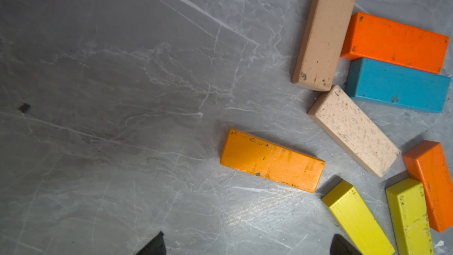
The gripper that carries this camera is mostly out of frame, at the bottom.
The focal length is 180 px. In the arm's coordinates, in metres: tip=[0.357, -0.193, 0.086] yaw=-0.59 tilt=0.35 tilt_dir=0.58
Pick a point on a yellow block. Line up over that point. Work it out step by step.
Yellow block: at (343, 202)
Where the gripper would land: (239, 191)
Offset right in the picture ~ 0.093 m
Offset up in the picture ~ -0.010 m
Picture right, in the arm's axes = (cos(yaw), sin(yaw)) = (cos(-0.59), sin(-0.59)) = (0.831, -0.556)
Picture up, in the arm's axes = (-sin(yaw), cos(yaw)) = (0.556, 0.831)
Move = offset right * picture right + offset up * picture up = 0.093 * (0.831, -0.556) + (-0.010) * (0.556, 0.831) = (0.072, -0.060) m
New position = tip + move = (0.357, -0.193) + (0.072, -0.060) = (0.429, -0.253) m
Distance to move = sqrt(0.072**2 + (-0.060)**2) = 0.094 m
Already lined up (within 0.02 m)? 0.094 >= 0.02, so no
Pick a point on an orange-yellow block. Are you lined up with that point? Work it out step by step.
Orange-yellow block: at (252, 156)
Where the gripper would land: (239, 191)
Offset right in the picture ~ 0.010 m
Offset up in the picture ~ 0.033 m
Picture right, in the arm's axes = (cos(yaw), sin(yaw)) = (cos(-0.59), sin(-0.59)) = (0.831, -0.556)
Picture up, in the arm's axes = (-sin(yaw), cos(yaw)) = (0.556, 0.831)
Move = offset right * picture right + offset up * picture up = 0.010 * (0.831, -0.556) + 0.033 * (0.556, 0.831) = (0.027, 0.022) m
New position = tip + move = (0.357, -0.193) + (0.027, 0.022) = (0.384, -0.171) m
Distance to move = sqrt(0.027**2 + 0.022**2) = 0.035 m
Lined up (within 0.02 m)? 0.035 >= 0.02, so no
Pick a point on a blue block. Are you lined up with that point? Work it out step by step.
Blue block: at (379, 82)
Where the gripper would land: (239, 191)
Offset right in the picture ~ 0.115 m
Offset up in the picture ~ 0.088 m
Picture right, in the arm's axes = (cos(yaw), sin(yaw)) = (cos(-0.59), sin(-0.59)) = (0.831, -0.556)
Picture up, in the arm's axes = (-sin(yaw), cos(yaw)) = (0.556, 0.831)
Move = offset right * picture right + offset up * picture up = 0.115 * (0.831, -0.556) + 0.088 * (0.556, 0.831) = (0.144, 0.009) m
New position = tip + move = (0.357, -0.193) + (0.144, 0.009) = (0.501, -0.184) m
Distance to move = sqrt(0.144**2 + 0.009**2) = 0.144 m
Lined up (within 0.02 m)? 0.144 >= 0.02, so no
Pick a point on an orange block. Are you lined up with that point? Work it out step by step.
Orange block: at (426, 164)
Where the gripper would land: (239, 191)
Offset right in the picture ~ 0.174 m
Offset up in the picture ~ 0.020 m
Picture right, in the arm's axes = (cos(yaw), sin(yaw)) = (cos(-0.59), sin(-0.59)) = (0.831, -0.556)
Picture up, in the arm's axes = (-sin(yaw), cos(yaw)) = (0.556, 0.831)
Move = offset right * picture right + offset up * picture up = 0.174 * (0.831, -0.556) + 0.020 * (0.556, 0.831) = (0.156, -0.080) m
New position = tip + move = (0.357, -0.193) + (0.156, -0.080) = (0.513, -0.273) m
Distance to move = sqrt(0.156**2 + (-0.080)**2) = 0.175 m
Lined up (within 0.02 m)? 0.175 >= 0.02, so no
